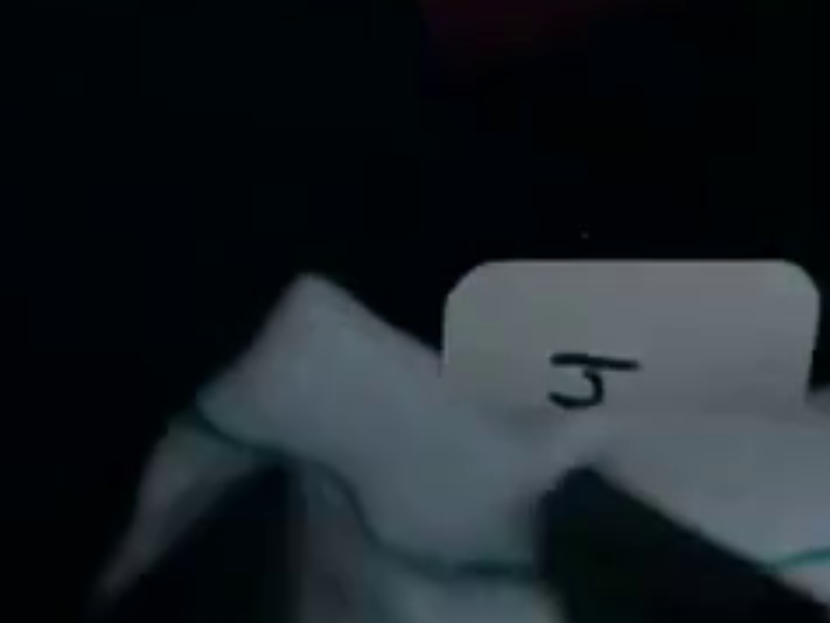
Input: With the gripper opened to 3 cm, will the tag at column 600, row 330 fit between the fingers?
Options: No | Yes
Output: Yes
